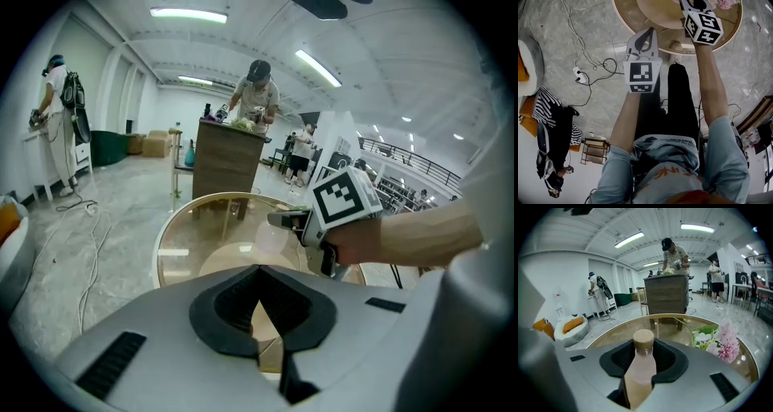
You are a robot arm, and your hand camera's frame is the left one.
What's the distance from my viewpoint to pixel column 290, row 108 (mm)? 3871 millimetres
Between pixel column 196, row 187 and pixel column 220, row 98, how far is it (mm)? 4989 millimetres
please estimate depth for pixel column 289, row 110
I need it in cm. 418.6 centimetres
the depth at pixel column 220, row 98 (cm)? 366.3 centimetres
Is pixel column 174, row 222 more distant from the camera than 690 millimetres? no
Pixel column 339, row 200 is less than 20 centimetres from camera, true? yes
